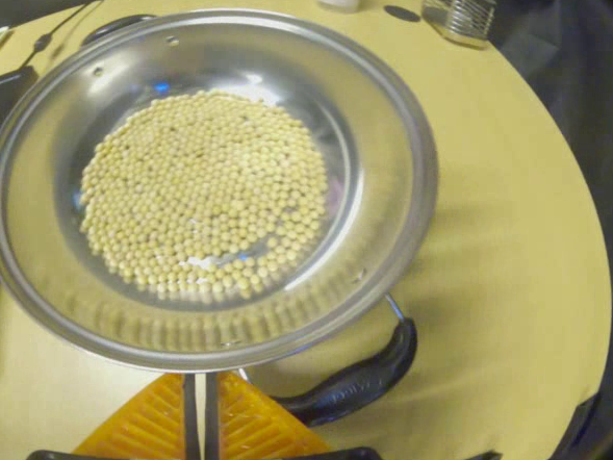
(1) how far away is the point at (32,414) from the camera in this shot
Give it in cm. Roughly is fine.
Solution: Somewhere near 15 centimeters.
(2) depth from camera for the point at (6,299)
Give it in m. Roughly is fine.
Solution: 0.19 meters.
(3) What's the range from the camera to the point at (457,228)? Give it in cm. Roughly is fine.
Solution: Maybe 26 centimeters.
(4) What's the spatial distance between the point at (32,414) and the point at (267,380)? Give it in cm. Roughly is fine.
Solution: Approximately 19 centimeters.
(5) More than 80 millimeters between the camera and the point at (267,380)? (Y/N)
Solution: Y
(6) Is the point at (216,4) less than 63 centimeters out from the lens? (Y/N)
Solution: Y
